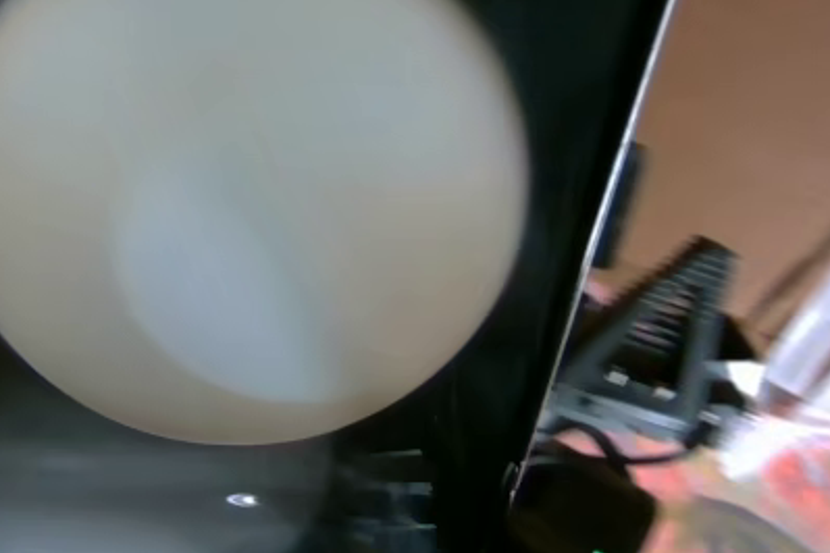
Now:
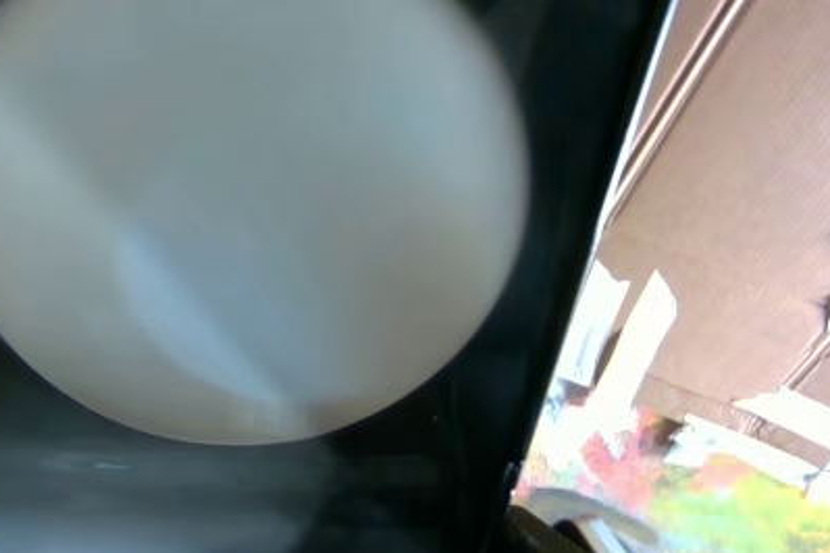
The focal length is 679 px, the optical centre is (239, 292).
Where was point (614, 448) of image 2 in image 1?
[814, 473]
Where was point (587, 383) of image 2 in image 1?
[799, 393]
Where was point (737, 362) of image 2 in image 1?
out of view
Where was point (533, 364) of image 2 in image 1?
on the gripper
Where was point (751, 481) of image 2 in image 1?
out of view
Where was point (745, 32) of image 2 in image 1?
out of view
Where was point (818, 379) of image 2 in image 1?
out of view
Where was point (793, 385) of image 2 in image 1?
out of view
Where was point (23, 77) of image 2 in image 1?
moved
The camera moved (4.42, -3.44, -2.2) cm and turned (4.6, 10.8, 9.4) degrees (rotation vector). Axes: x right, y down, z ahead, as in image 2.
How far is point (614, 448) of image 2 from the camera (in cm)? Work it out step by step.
In image 1: (814, 473)
Lens distortion: too large to triangulate
Depth ~ 97.0 cm
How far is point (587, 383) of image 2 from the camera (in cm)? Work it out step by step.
In image 1: (799, 393)
Lens distortion: too large to triangulate
Depth ~ 93.7 cm
